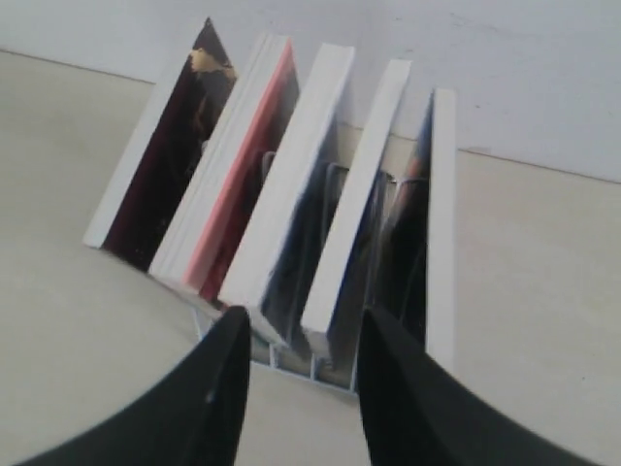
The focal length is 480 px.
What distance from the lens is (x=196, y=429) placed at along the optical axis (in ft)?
0.218

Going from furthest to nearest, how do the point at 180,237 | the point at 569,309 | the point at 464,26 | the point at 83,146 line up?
the point at 83,146, the point at 569,309, the point at 464,26, the point at 180,237

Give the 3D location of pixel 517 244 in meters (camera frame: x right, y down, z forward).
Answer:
(0.176, 0.026, 0.405)

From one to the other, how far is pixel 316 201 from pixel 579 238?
0.270m

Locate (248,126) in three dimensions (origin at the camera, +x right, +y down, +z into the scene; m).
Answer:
(-0.029, -0.043, 0.235)

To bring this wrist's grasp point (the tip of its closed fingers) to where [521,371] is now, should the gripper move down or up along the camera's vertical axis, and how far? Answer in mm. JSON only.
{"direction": "down", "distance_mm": 88}

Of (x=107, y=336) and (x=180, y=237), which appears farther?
(x=107, y=336)

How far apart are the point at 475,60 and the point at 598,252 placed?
19.0 cm

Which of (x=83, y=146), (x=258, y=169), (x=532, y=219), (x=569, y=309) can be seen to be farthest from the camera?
(x=83, y=146)

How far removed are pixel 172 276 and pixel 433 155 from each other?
126 mm

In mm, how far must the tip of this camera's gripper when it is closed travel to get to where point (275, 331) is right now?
124

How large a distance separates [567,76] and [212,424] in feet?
1.133

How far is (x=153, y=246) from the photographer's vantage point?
0.259 m

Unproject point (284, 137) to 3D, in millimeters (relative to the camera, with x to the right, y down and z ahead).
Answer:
(-11, -36, 229)

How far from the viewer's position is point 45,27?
50.4 cm

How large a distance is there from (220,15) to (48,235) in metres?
0.267

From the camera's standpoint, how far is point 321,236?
0.272m

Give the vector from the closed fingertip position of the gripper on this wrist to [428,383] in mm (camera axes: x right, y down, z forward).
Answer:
(21, -3, -38)

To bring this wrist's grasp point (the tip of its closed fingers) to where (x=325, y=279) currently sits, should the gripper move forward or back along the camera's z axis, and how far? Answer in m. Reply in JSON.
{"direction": "forward", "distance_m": 0.081}

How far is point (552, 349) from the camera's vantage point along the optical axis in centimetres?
36.8

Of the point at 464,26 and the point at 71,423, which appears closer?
the point at 464,26

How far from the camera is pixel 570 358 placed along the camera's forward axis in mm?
365

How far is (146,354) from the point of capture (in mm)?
406

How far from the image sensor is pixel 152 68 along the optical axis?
0.505 m

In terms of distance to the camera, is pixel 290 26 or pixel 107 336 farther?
pixel 107 336

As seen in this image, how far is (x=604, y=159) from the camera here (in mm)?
393

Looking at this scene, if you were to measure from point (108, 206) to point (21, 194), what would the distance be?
1.068 feet
